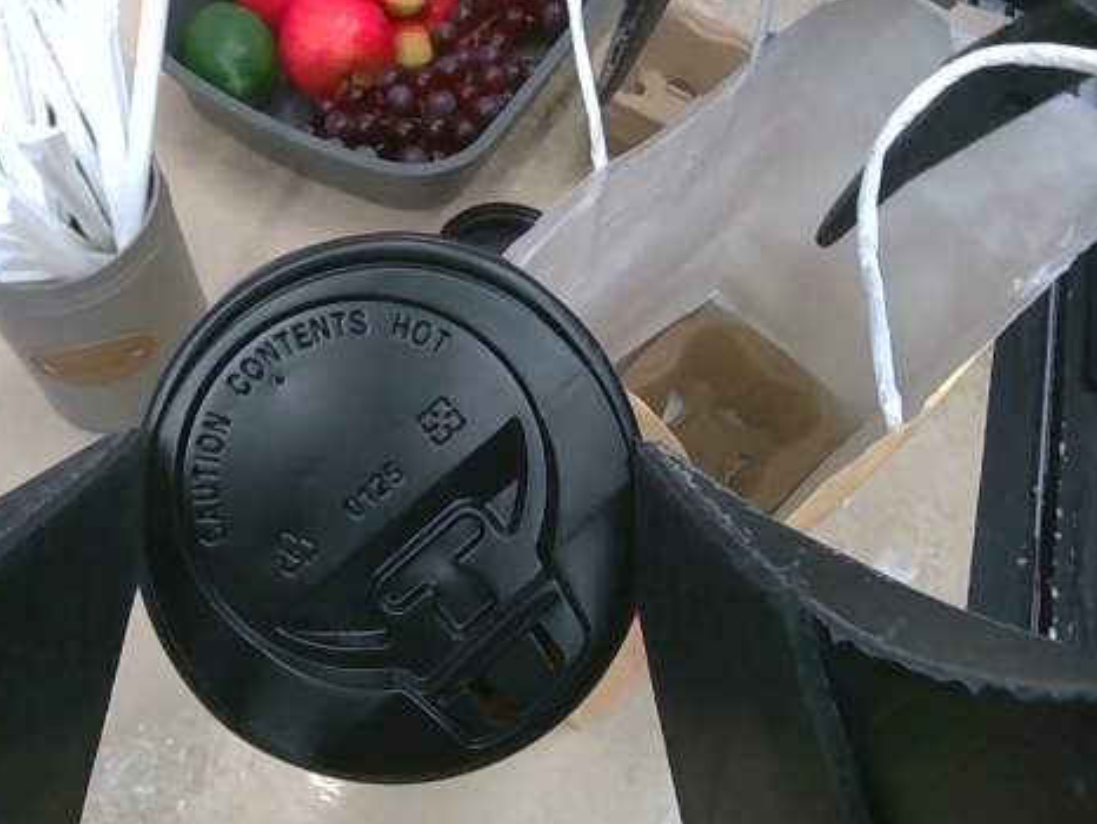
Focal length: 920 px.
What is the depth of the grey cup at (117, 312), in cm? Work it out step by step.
Real size ~ 9.1 cm
Edge pixels: (24, 361), (193, 273)
Apparent size = sqrt((193 - 24)**2 + (361 - 273)**2) = 191 px
Depth = focal length * real size / apparent size = 920 * 9.1 / 191 = 43.8 cm
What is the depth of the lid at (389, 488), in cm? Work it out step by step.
Real size ~ 8.4 cm
Edge pixels: (385, 780), (393, 236)
Apparent size = sqrt((393 - 385)**2 + (780 - 236)**2) = 544 px
Depth = focal length * real size / apparent size = 920 * 8.4 / 544 = 14.2 cm
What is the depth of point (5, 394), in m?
0.531
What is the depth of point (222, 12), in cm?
60.6
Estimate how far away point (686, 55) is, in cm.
61.9
